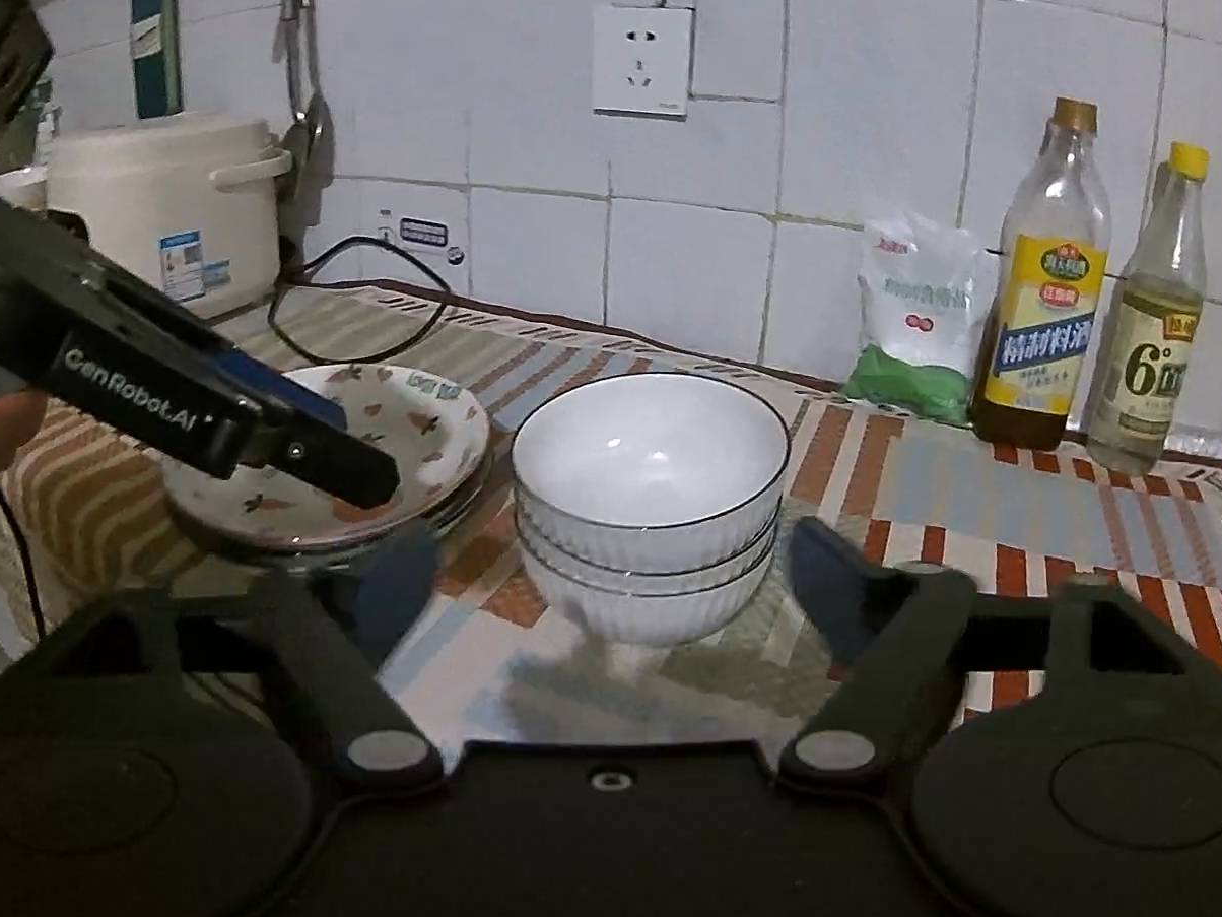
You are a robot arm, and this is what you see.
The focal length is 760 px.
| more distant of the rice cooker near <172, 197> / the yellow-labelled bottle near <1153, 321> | rice cooker |
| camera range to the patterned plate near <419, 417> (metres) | 0.485 |
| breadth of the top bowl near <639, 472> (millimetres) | 115 |
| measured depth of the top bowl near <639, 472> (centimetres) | 37.2 |
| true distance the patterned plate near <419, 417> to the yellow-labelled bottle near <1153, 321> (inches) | 20.5 |
